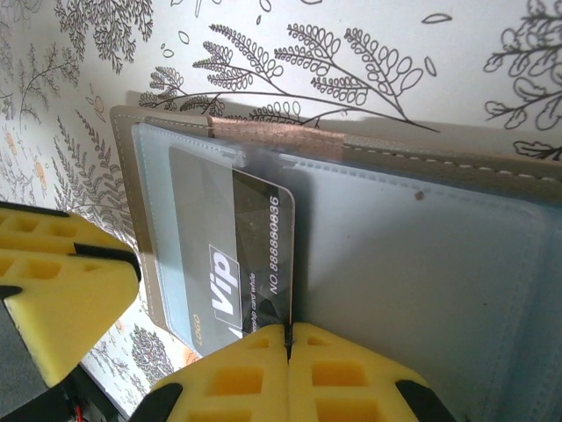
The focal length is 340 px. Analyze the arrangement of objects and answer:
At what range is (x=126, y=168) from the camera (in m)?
0.150

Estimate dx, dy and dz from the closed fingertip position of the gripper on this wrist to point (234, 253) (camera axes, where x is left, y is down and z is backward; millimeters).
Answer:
(16, -23, -10)

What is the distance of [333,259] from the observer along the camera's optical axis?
82 millimetres

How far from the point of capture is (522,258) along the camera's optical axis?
0.187 feet

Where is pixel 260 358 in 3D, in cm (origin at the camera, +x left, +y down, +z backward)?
(0.5, 3.1, -7.2)

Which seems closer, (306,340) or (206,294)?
(306,340)

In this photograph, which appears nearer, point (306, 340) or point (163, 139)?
point (306, 340)

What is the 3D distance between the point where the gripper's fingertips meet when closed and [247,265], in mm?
24

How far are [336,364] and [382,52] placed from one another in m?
0.064

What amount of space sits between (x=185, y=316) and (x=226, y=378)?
8.0cm

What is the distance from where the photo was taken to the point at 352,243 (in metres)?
0.077

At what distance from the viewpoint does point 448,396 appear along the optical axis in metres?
0.073

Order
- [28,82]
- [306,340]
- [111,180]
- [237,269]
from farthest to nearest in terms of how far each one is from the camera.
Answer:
[28,82] > [111,180] > [237,269] > [306,340]

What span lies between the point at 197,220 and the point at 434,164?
7.7 centimetres

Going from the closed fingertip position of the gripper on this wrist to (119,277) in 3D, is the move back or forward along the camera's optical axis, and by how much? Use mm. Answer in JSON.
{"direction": "forward", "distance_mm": 28}

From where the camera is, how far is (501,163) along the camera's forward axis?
0.198 feet

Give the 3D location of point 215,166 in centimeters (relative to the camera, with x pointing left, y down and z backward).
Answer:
(2.0, -1.3, -9.9)

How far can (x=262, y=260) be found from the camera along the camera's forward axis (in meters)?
0.095

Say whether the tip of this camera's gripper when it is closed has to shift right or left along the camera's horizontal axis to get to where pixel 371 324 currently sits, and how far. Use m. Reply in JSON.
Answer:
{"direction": "right", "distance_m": 0.020}

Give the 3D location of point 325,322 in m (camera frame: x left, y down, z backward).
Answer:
(-0.011, 0.029, -0.091)

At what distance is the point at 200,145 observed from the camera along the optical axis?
10.1 centimetres

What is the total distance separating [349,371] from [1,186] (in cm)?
40.5

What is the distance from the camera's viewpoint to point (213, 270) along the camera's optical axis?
0.380 feet

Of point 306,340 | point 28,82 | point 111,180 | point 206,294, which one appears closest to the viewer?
point 306,340

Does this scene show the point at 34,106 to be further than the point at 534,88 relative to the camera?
Yes

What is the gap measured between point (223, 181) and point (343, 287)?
44 millimetres

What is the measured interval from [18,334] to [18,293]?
1.3 cm
